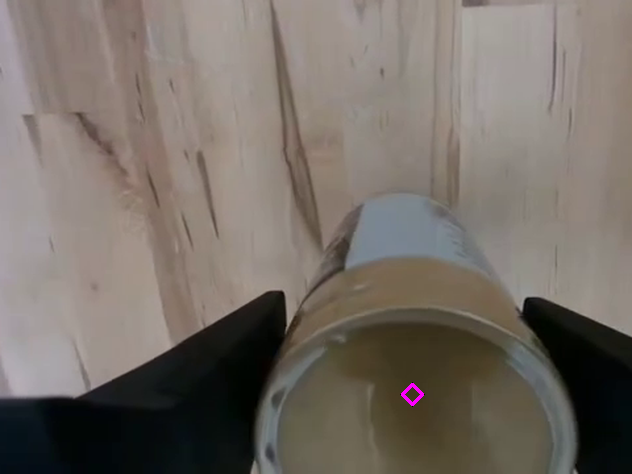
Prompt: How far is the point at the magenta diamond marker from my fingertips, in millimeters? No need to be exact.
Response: About 35 millimetres.

